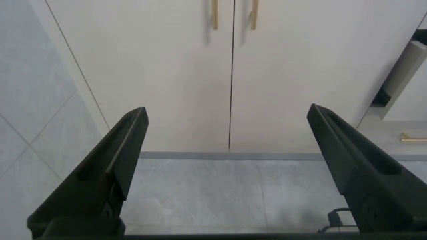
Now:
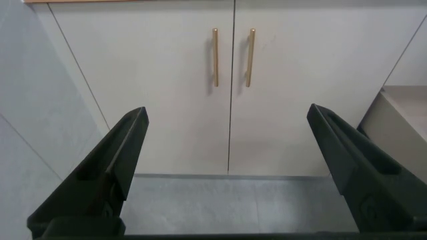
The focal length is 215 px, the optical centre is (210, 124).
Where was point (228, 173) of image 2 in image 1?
[229, 150]
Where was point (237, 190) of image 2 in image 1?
[239, 171]
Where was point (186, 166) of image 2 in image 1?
[182, 141]
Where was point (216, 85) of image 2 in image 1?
[215, 28]
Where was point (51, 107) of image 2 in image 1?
[14, 53]
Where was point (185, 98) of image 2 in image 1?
[179, 51]
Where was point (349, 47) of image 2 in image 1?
out of view
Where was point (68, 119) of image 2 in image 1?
[39, 73]
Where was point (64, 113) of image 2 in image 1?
[34, 65]
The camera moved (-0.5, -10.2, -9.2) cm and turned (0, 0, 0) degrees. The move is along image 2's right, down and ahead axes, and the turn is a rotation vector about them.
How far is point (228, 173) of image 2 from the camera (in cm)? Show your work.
In image 1: (229, 150)
Lens distortion: small
With the camera's turn undone = (229, 150) rotated by (0, 0, 0) degrees = (229, 150)
Parallax in y = 150 - 173 = -23 px
Pixels from centre = 150 - 124 = 26 px
Depth = (focal length · move down - pixels from centre · move ahead) / parallax = (215 · (-10.2) - 26 · (-9.2)) / (-23) = (-2193 - (-239.2)) / (-23) = -1953.8 / (-23) = 84.9 cm
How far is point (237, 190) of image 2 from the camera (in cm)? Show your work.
In image 1: (239, 171)
Lens distortion: small
With the camera's turn undone = (239, 171) rotated by (0, 0, 0) degrees = (239, 171)
Parallax in y = 171 - 190 = -19 px
Pixels from centre = 171 - 124 = 47 px
Depth = (focal length · move down - pixels from centre · move ahead) / parallax = (215 · (-10.2) - 47 · (-9.2)) / (-19) = (-2193 - (-432.4)) / (-19) = -1760.6 / (-19) = 92.7 cm
